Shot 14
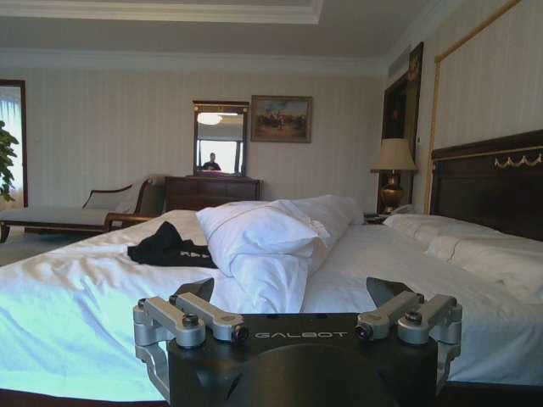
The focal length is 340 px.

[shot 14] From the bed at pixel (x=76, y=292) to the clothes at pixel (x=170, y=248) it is 33 centimetres.
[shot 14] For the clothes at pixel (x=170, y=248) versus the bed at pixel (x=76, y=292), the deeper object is the clothes.
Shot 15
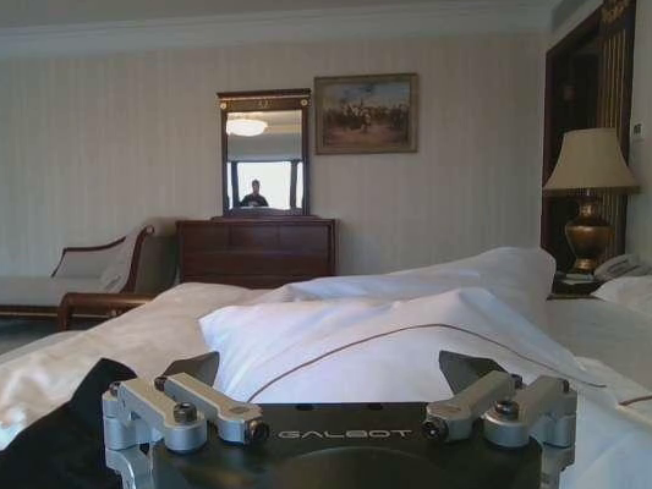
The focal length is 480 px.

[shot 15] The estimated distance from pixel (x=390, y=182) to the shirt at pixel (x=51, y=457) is 346 centimetres.
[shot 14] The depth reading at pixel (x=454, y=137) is 246 centimetres.
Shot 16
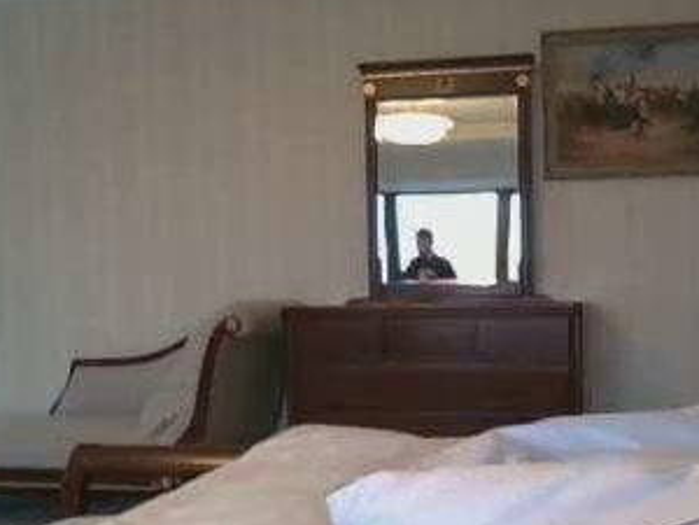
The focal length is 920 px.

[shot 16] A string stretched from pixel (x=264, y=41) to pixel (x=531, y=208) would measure 137 centimetres.
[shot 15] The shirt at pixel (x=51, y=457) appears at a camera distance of 49 centimetres.
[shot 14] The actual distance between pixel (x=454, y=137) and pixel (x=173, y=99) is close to 341 centimetres.
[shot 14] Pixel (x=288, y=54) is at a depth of 420 centimetres.
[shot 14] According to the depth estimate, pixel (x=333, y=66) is 429 centimetres from the camera.
